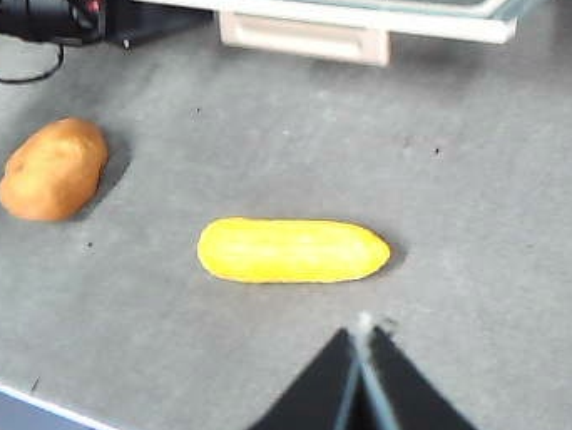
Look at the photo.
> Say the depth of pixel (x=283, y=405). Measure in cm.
10.0 cm or so.
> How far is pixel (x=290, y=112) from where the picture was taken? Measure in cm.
61.1 cm or so.
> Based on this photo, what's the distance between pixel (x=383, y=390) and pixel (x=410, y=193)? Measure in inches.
They're about 17.2 in apart.
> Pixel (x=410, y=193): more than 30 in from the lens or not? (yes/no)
No
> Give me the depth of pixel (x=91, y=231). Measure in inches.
Depth: 24.5 in.
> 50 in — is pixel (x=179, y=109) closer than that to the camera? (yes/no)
Yes
